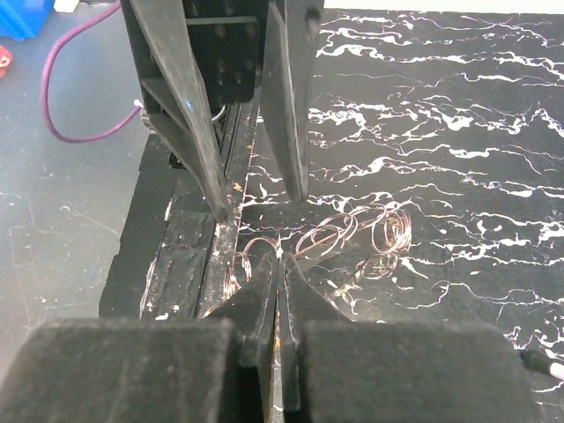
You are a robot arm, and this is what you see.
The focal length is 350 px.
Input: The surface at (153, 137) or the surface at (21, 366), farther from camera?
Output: The surface at (153, 137), it's more distant.
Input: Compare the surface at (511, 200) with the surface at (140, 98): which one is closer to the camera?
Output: The surface at (511, 200) is in front.
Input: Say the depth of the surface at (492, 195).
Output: Estimated at 44.6 cm.
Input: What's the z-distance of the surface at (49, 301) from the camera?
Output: Looks like 42.1 cm.
